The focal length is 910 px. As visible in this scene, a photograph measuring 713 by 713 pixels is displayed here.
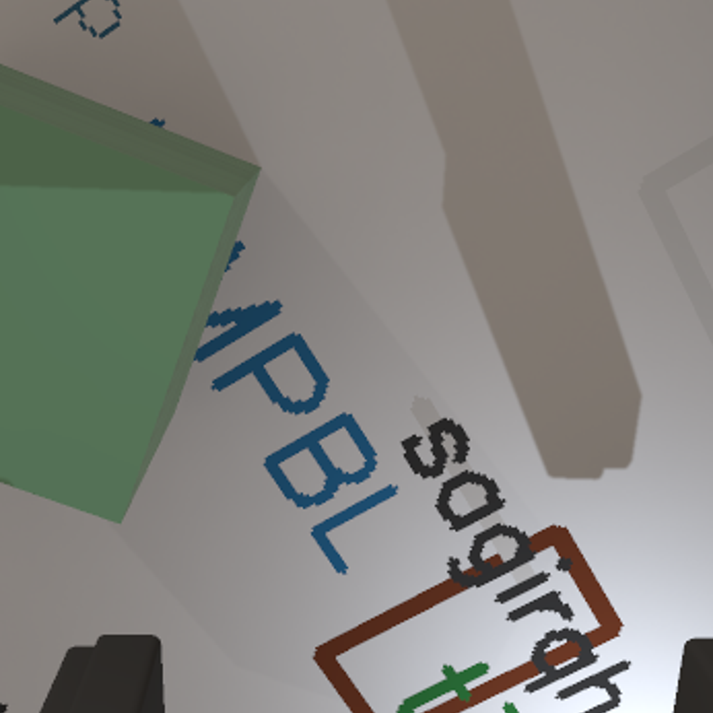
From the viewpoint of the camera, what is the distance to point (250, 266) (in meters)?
0.126

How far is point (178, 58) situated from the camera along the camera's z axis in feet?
0.388

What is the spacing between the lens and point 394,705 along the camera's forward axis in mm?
146

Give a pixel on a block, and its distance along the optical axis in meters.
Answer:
(9, 275), 0.088 meters

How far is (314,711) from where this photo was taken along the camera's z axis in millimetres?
145

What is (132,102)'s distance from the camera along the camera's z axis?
0.391ft

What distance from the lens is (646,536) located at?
0.138 m

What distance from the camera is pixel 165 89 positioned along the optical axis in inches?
4.69

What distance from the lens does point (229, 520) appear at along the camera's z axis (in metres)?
0.136

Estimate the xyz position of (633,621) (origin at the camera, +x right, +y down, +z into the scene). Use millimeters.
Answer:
(43, 41, 142)

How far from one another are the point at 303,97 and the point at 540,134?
0.031m

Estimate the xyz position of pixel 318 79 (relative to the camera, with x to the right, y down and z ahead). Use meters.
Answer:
(-0.005, -0.035, 0.119)
